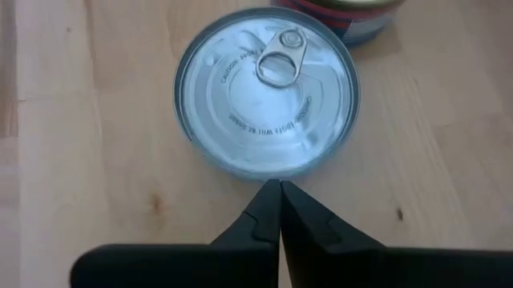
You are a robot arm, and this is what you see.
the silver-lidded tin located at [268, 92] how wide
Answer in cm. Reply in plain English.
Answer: I'd say 8.4 centimeters.
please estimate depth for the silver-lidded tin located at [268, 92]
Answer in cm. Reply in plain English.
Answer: 12.3 centimeters from the camera.
